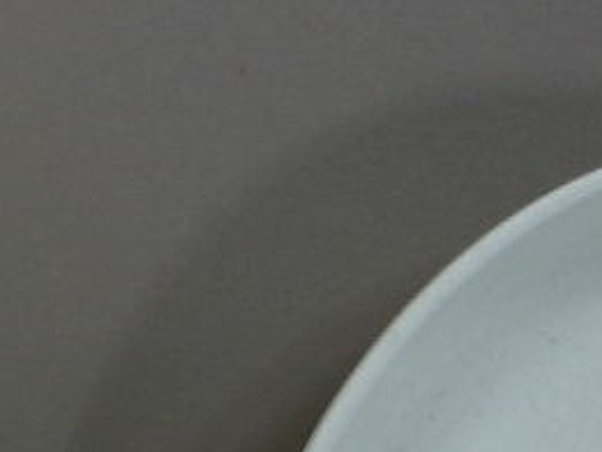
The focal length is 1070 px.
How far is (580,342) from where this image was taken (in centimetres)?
18.6

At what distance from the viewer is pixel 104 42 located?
171mm

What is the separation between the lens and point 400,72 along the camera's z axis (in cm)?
19.2

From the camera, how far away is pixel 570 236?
18.0 centimetres

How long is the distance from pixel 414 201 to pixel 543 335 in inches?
1.20

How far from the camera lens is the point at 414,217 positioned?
0.191 metres

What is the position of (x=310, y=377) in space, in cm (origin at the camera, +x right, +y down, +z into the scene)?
(0.1, 2.5, 18.1)

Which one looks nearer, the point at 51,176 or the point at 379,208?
the point at 51,176

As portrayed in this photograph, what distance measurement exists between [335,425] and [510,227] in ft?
0.138

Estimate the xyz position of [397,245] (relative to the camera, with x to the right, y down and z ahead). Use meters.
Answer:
(0.016, 0.003, 0.189)

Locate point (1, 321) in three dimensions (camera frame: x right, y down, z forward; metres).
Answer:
(-0.046, 0.015, 0.162)

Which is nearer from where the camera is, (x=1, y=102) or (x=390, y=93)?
(x=1, y=102)

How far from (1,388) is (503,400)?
81 millimetres

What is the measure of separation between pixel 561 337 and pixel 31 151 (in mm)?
92

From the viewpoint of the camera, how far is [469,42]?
198mm

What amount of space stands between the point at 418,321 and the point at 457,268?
0.035 feet

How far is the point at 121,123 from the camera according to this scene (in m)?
0.171

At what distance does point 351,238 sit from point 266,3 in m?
0.043

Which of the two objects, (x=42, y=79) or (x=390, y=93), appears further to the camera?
(x=390, y=93)

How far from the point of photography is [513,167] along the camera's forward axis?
0.199 m

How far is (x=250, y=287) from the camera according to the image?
178 millimetres
